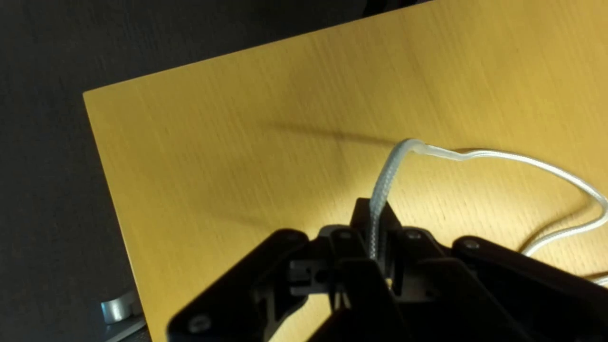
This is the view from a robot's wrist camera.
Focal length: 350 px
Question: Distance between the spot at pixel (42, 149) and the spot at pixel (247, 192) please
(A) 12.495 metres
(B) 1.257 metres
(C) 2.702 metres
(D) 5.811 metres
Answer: B

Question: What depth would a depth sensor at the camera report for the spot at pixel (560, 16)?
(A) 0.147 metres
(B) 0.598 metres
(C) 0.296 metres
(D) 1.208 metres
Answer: C

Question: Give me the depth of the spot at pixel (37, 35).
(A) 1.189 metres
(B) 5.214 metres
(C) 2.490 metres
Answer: A

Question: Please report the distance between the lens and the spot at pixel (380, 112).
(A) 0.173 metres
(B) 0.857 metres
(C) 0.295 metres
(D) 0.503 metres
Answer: C

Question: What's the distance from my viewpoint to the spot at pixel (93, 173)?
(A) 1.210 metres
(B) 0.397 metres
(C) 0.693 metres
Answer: A

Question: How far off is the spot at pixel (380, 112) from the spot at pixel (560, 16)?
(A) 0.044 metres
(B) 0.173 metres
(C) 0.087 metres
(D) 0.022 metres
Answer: B

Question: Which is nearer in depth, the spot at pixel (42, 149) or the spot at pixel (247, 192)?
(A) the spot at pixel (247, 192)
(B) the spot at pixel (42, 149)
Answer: A

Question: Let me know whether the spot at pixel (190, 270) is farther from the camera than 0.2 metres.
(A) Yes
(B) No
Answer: A

